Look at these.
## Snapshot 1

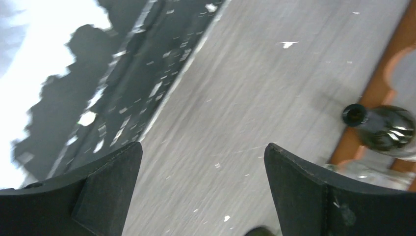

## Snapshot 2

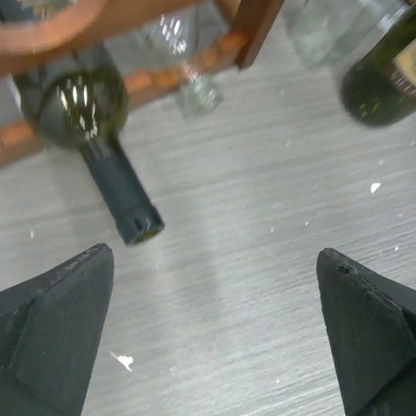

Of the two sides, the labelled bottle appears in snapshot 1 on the right.
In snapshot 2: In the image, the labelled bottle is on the left.
